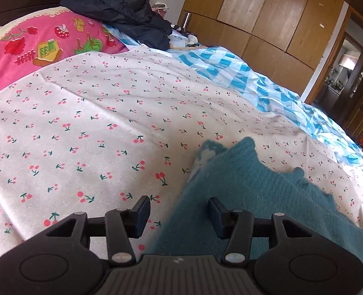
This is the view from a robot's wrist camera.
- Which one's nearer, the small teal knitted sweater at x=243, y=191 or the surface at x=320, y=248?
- The surface at x=320, y=248.
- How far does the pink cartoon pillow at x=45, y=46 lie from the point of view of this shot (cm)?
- 30.5 cm.
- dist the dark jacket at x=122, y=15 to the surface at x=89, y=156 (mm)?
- 552 mm.
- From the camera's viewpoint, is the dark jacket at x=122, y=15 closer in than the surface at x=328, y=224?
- No.
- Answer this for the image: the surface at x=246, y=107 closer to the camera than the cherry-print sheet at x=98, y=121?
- No.
